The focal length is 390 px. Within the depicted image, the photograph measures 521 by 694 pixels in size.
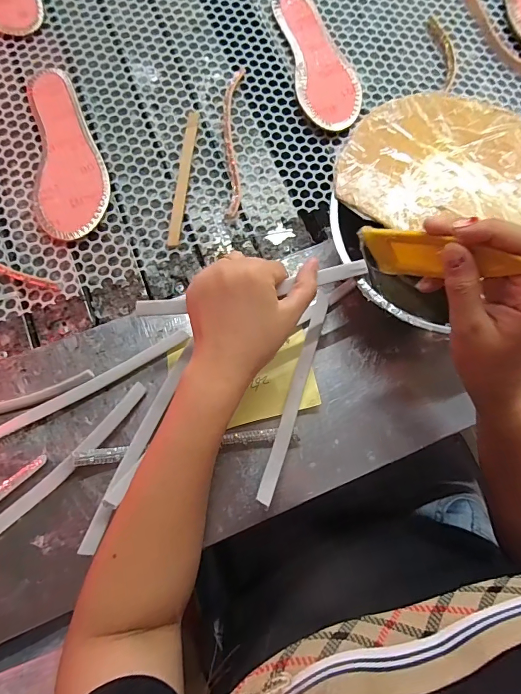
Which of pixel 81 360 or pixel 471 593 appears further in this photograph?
pixel 81 360

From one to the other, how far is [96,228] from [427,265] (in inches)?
14.14

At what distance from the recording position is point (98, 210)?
0.442 metres

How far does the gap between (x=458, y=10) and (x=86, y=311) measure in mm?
647

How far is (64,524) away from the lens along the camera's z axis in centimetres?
34.7

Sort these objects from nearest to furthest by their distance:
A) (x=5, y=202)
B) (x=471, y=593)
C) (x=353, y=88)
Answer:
(x=471, y=593) < (x=5, y=202) < (x=353, y=88)

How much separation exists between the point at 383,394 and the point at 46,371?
33.6cm

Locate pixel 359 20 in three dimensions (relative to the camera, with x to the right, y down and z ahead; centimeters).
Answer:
(13.5, -44.5, 52.6)

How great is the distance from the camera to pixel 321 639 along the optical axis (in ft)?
0.772

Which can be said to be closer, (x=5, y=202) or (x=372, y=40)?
(x=5, y=202)

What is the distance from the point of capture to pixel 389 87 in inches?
19.90

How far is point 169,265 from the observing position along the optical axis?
0.443m

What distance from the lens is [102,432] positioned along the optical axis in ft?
1.187

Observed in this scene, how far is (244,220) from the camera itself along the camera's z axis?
0.460 metres

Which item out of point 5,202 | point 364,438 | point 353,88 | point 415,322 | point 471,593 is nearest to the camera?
point 471,593

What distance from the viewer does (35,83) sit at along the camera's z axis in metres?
0.480

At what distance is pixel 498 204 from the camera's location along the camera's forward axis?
0.362 meters

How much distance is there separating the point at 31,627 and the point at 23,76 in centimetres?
60.8

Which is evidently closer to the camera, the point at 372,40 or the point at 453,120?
the point at 453,120

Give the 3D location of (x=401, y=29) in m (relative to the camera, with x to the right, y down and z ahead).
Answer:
(0.193, -0.434, 0.528)

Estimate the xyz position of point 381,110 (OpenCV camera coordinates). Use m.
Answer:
(0.121, -0.236, 0.386)

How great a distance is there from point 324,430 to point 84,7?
0.627m

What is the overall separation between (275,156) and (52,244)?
11.24 inches
